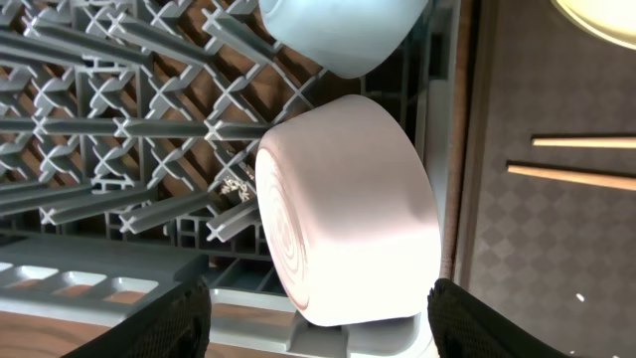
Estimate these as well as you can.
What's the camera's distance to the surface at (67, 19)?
25.2cm
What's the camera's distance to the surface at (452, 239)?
23.5cm
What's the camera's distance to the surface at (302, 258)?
13.0cm
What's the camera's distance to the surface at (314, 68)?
22.7cm
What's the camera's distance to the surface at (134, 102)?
25.5cm
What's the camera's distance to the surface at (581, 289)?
22.3cm
